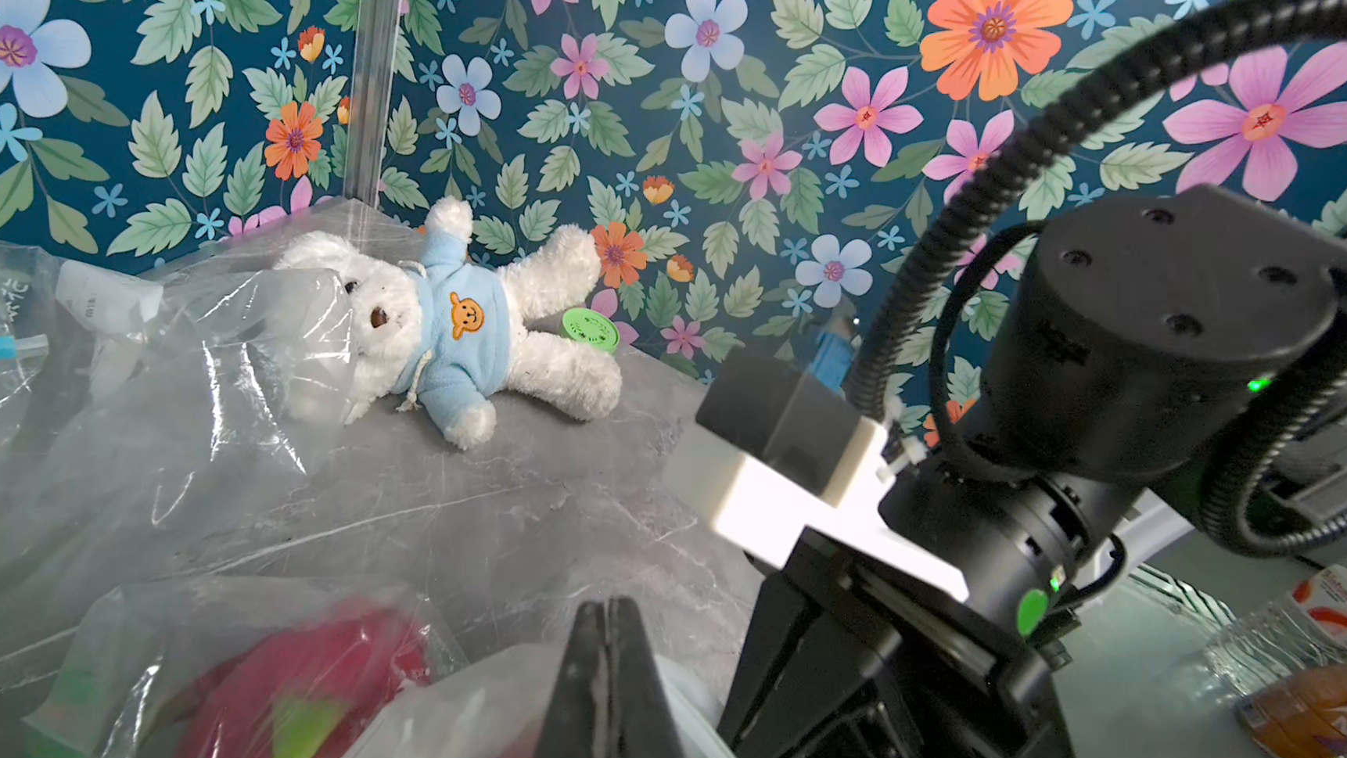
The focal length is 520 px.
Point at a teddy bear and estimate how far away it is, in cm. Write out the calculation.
Location: (446, 343)
Edge pixels: (427, 216), (481, 443)
Apparent span = sqrt((481 - 427)^2 + (443 - 216)^2) = 233 px
Actual span: about 20.4 cm
Distance from the camera = focal length * actual span / apparent span = 520 * 20.4 / 233 = 45.5 cm
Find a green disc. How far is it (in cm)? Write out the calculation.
Location: (587, 327)
Edge pixels: (562, 317), (619, 337)
Apparent span = sqrt((619 - 562)^2 + (337 - 317)^2) = 60 px
Actual span: about 6.7 cm
Distance from the camera = focal length * actual span / apparent span = 520 * 6.7 / 60 = 58.1 cm
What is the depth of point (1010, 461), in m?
0.163
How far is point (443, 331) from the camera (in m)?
0.451
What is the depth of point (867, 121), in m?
0.567
